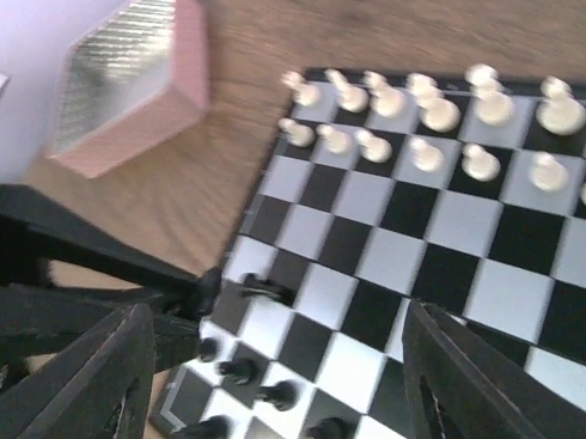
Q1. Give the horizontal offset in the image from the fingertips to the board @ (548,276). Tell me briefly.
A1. The lateral shift required before the jaws line up with the board @ (548,276) is 129mm right.

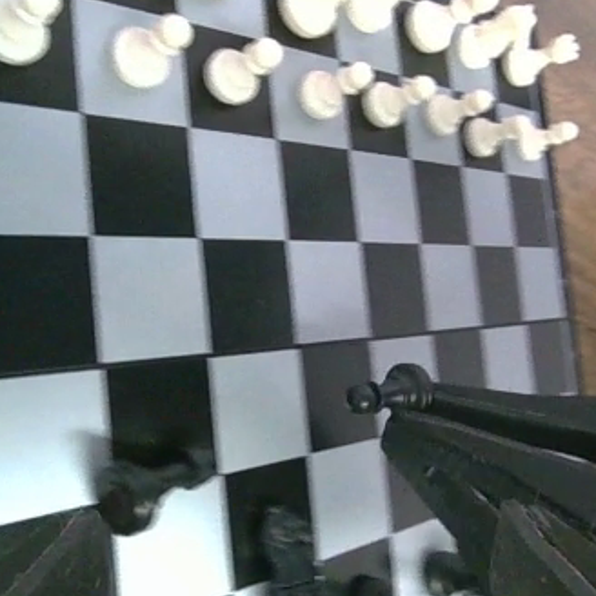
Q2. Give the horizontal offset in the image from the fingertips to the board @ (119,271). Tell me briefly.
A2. The lateral shift required before the jaws line up with the board @ (119,271) is 46mm left.

